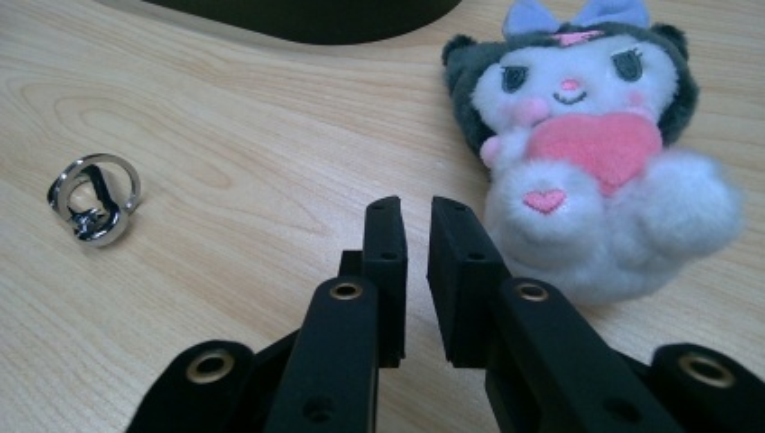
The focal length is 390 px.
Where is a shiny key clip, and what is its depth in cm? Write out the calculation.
Location: (100, 222)
Endpoints: (68, 226), (131, 164)
Apparent size = √((131 − 68)² + (226 − 164)²) = 88 px
Real size ≈ 3.3 cm
Depth = focal length × real size / apparent size = 390 × 3.3 / 88 = 14.6 cm
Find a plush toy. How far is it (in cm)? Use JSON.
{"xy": [612, 202], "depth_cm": 8.9}
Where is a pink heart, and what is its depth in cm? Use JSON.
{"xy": [543, 201], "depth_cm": 8.8}
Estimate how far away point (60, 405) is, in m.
0.12
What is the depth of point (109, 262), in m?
0.14
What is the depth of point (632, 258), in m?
0.09
